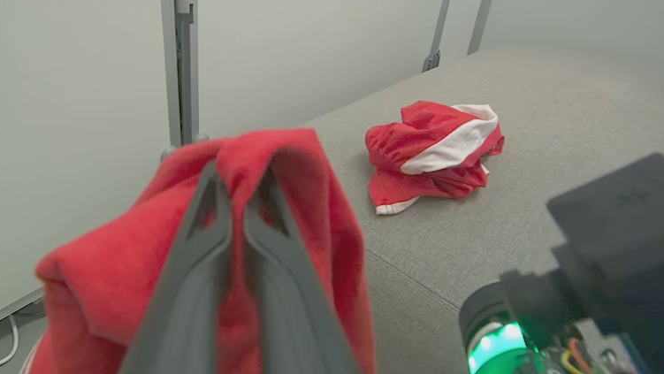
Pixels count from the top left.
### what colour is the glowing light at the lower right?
green

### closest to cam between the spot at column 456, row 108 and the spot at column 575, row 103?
spot at column 456, row 108

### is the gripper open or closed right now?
closed on some cloth

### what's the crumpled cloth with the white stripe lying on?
a grey surface

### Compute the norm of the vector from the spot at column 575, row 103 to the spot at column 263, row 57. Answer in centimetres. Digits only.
57.5

